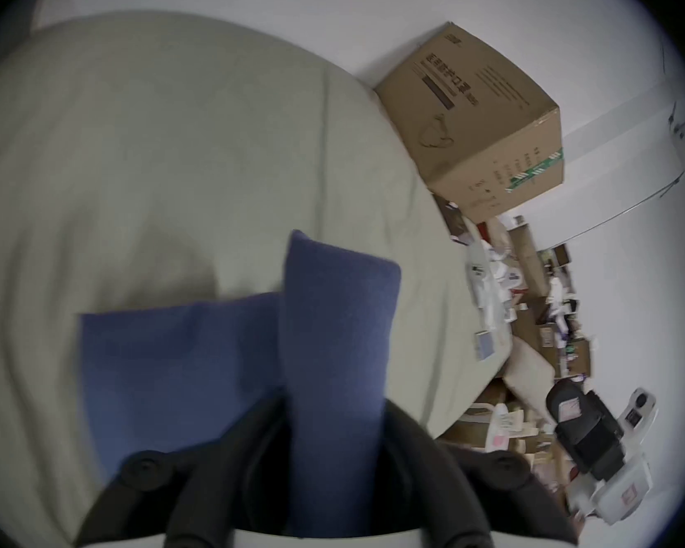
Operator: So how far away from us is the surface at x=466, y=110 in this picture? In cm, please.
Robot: Depth: 54.1 centimetres.
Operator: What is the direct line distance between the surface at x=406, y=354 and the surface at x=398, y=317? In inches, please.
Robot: My estimate is 2.3 inches.
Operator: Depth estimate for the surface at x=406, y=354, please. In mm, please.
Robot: The camera is 330 millimetres from the surface at x=406, y=354.
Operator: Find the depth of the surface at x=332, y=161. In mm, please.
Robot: Estimated at 371 millimetres.
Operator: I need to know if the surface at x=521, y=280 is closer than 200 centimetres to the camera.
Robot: yes
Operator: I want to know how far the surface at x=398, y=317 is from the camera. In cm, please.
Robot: The camera is 34.3 centimetres from the surface at x=398, y=317.
